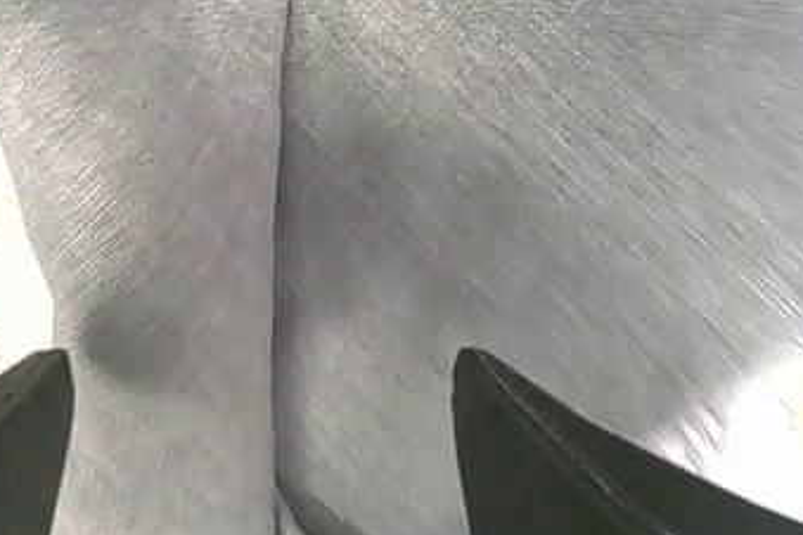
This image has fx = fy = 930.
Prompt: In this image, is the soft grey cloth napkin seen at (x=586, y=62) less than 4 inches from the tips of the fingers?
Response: yes

